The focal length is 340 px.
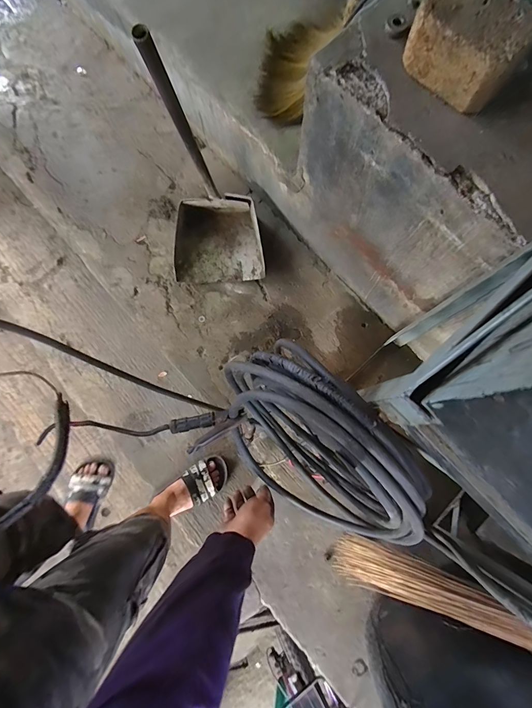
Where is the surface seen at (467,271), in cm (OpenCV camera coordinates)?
(35.6, -14.6, 57.9)

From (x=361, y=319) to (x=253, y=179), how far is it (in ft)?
1.70

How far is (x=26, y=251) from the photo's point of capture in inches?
50.28

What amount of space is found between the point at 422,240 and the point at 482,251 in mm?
116

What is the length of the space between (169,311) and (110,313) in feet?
1.09

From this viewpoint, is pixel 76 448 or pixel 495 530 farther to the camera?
pixel 76 448

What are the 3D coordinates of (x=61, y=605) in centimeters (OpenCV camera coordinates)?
(-26.7, 32.9, 45.2)

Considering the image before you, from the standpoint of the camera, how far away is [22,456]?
62.36 inches

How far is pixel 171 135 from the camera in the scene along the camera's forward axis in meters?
1.11

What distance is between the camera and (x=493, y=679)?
0.51m

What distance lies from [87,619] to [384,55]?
3.004 feet

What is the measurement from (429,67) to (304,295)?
577 mm

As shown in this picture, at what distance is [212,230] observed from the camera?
1026mm

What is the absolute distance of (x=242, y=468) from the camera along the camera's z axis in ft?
3.66

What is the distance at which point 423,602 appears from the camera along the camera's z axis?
65.2 centimetres

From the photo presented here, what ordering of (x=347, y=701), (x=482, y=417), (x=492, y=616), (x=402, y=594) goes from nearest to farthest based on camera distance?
(x=482, y=417) < (x=492, y=616) < (x=402, y=594) < (x=347, y=701)

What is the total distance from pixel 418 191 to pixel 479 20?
204 mm

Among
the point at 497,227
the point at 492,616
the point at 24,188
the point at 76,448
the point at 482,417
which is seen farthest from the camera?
the point at 76,448

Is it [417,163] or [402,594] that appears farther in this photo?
[402,594]

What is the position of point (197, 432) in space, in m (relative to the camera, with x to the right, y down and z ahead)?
(-0.226, 0.262, 1.141)

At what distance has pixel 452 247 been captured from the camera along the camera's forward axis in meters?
0.57

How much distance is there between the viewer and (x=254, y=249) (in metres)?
1.00

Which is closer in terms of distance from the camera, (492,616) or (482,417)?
(482,417)
